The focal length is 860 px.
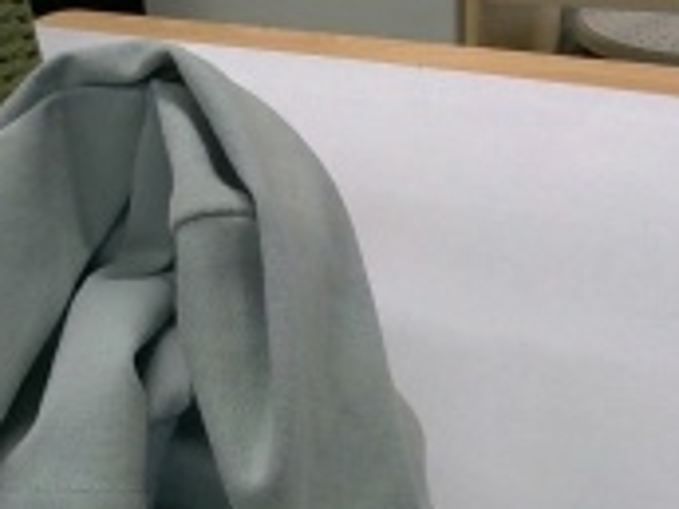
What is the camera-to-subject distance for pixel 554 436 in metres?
0.256

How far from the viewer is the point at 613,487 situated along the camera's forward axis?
23.9 cm

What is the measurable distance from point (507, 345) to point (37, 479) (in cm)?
16.5

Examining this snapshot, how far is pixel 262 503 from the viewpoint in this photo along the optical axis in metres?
0.154

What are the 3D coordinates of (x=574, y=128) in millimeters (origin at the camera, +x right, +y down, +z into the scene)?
(114, -62, 429)

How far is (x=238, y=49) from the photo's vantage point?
57.0 cm

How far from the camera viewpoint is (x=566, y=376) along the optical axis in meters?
0.277

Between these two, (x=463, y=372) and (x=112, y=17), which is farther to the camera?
(x=112, y=17)

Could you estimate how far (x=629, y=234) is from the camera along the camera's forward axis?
34.6cm

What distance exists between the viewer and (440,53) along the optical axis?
1.937 feet

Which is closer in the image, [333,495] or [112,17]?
[333,495]

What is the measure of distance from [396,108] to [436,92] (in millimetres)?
29

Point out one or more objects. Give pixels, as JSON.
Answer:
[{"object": "cloth", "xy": [53, 309]}]

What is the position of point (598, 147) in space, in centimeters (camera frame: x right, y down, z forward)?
(12.0, -5.0, 41.1)

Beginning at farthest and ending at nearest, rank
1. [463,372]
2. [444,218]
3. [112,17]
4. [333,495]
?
[112,17], [444,218], [463,372], [333,495]

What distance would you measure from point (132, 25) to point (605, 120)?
0.400 m

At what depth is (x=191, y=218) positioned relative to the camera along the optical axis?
14.5 centimetres

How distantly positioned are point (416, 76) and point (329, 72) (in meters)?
0.053
